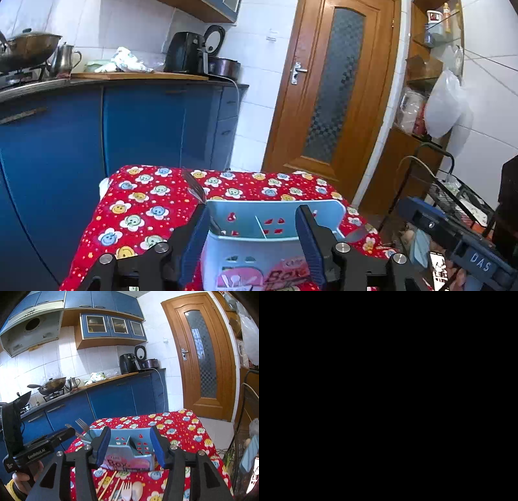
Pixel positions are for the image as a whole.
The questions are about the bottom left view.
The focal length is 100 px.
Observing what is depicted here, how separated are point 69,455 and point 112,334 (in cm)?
133.2

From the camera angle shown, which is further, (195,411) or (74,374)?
(195,411)

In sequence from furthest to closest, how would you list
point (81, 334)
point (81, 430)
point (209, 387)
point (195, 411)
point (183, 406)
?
point (183, 406)
point (195, 411)
point (209, 387)
point (81, 334)
point (81, 430)

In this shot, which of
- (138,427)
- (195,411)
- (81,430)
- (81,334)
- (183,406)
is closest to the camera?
(138,427)

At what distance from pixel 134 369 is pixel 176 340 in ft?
2.578

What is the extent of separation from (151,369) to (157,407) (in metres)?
0.561

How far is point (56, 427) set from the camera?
59.3 cm

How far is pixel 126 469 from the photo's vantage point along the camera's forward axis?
0.228 m

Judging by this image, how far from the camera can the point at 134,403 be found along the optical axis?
1116mm

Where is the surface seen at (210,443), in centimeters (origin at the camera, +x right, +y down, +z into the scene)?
(26.0, 13.1, 22.2)

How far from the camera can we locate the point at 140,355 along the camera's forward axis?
152.1 centimetres

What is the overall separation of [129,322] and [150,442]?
1.644 m

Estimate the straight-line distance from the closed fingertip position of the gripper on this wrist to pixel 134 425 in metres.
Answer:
0.341

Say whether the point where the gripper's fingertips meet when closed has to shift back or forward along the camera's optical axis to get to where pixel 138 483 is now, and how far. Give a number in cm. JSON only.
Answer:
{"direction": "forward", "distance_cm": 4.9}

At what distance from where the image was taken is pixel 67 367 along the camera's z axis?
3.293 feet

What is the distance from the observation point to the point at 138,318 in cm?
120.0

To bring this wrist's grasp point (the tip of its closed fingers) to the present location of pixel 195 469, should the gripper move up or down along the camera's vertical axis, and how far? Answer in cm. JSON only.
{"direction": "down", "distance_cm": 1.6}

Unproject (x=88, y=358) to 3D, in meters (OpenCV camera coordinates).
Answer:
(-0.563, -0.613, 1.175)

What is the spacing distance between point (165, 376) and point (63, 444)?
1.639 meters

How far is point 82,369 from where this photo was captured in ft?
3.770

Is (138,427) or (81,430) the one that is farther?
(81,430)

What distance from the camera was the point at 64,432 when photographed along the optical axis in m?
0.148

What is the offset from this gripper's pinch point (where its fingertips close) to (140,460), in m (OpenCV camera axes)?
(0.024, 0.098, 0.074)

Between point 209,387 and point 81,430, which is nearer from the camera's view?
point 81,430

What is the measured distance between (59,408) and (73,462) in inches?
28.63

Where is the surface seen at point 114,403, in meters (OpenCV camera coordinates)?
(-0.148, 0.004, 0.933)

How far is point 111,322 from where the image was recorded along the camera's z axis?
98.0 cm
